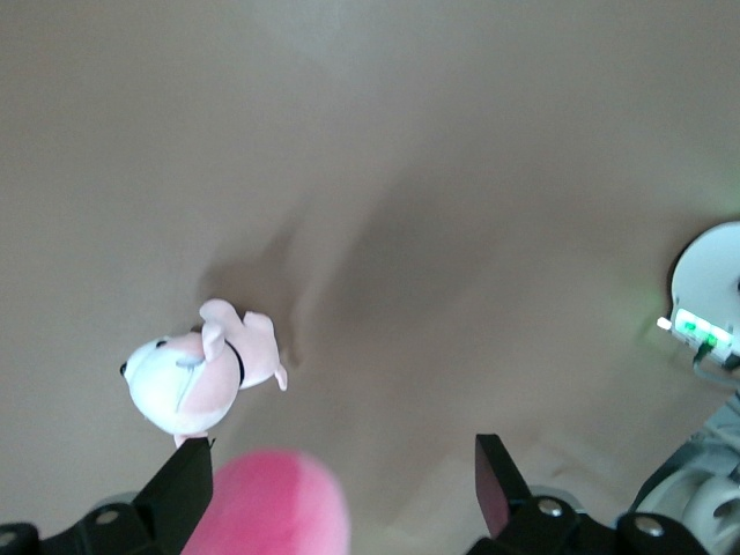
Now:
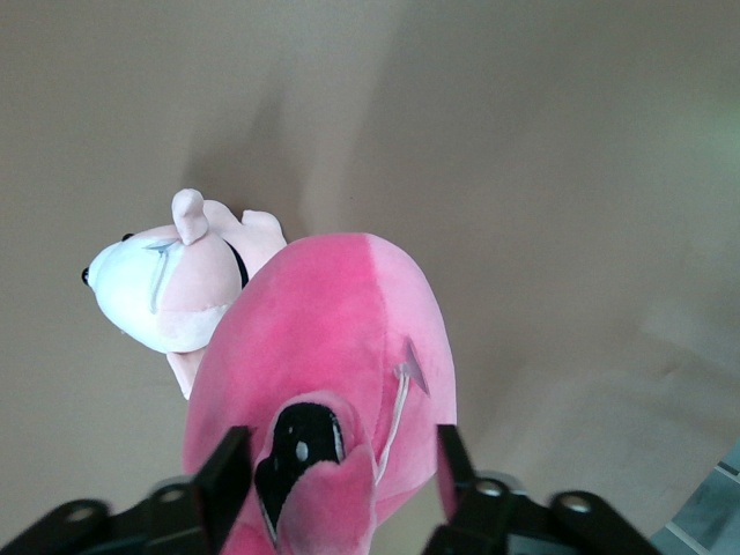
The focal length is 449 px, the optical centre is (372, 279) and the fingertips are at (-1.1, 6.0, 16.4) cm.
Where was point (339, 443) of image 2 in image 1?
out of view
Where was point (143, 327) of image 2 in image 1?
[165, 420]
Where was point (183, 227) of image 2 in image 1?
[208, 350]
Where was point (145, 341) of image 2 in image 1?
[162, 426]
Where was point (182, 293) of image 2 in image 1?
[198, 399]
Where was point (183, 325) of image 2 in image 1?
[195, 421]
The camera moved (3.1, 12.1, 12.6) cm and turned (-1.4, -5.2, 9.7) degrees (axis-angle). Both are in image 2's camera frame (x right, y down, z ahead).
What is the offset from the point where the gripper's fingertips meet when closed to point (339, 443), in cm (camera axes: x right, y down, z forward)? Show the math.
Same point in image 1: out of view, so can't triangulate
Estimated depth ≈ 13.4 cm
Right of the camera = (x − centre x) × depth ÷ focal length = (339 − 372) × 13.4 ÷ 449 = -1.0 cm
Down from the camera = (y − centre y) × depth ÷ focal length = (443 − 279) × 13.4 ÷ 449 = 4.9 cm
From the fingertips = (right, down, depth) − fingertips = (-1.0, 4.9, 13.4) − (-1.1, 6.0, 16.4) = (0.1, -1.1, -3.0) cm
Between the fingers? maybe
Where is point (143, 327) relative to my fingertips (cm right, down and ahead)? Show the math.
Same point in image 1: (165, 420)
Lens distortion: small
With the camera's turn undone = (165, 420) rotated by (1.4, 5.2, -9.7) degrees = (238, 432)
Shift in y = 432 − 327 = 105 px
Pixels from centre = 432 − 279 = 153 px
Depth = (focal length × move down − pixels from centre × move ahead) ÷ shift = (449 × 12.1 − 153 × 12.6) ÷ 105 = (5432.9 − 1927.8) ÷ 105 = 3505.1 ÷ 105 = 33.4 cm
Right of the camera = (x − centre x) × depth ÷ focal length = (143 − 372) × 33.4 ÷ 449 = -17.0 cm
Down from the camera = (y − centre y) × depth ÷ focal length = (327 − 279) × 33.4 ÷ 449 = 3.6 cm
From the fingertips = (right, down, depth) − fingertips = (-17.0, 3.6, 33.4) − (-1.1, 6.0, 16.4) = (-15.9, -2.4, 17.0) cm
Between the fingers? no
